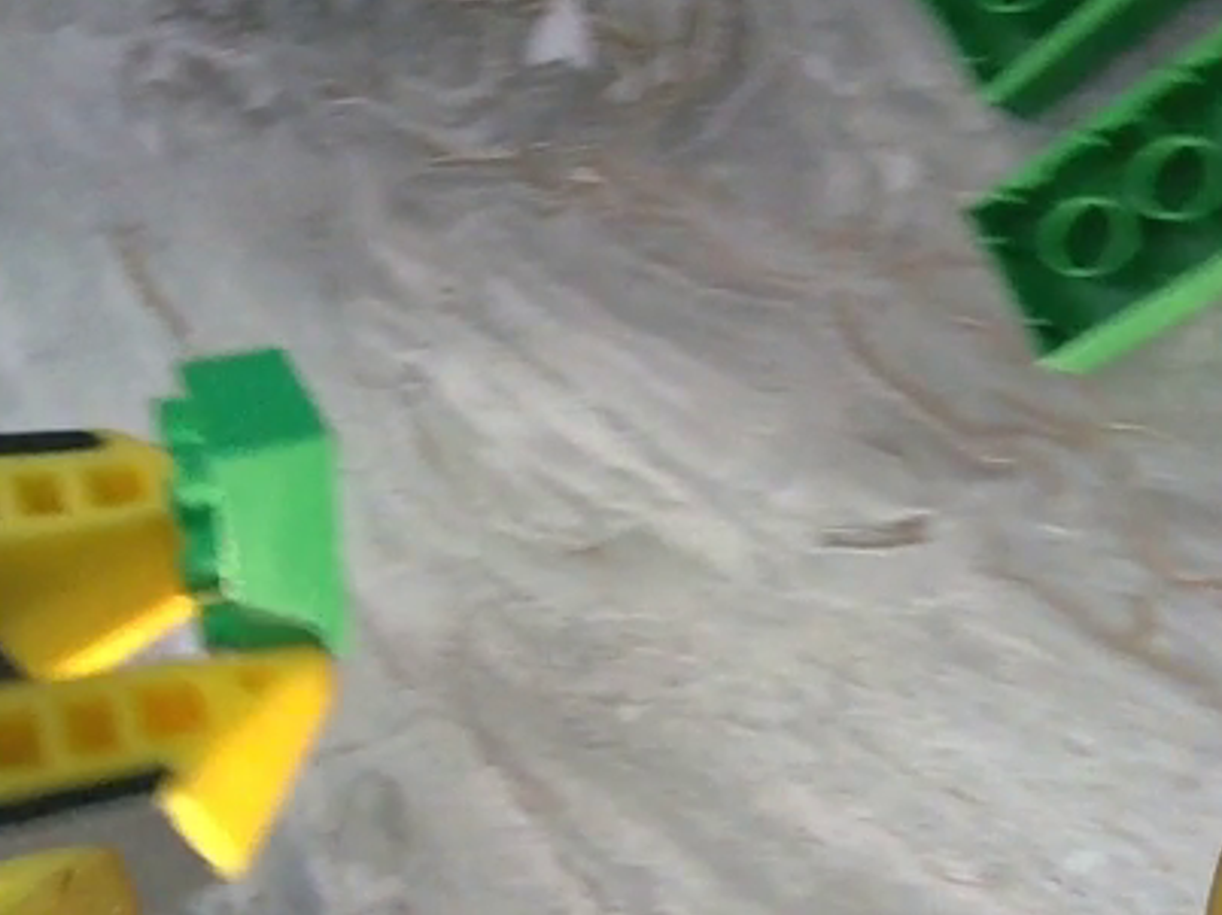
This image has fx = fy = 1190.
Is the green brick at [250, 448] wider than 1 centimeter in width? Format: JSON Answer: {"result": true}
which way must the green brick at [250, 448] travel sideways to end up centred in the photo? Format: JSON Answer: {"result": "right"}
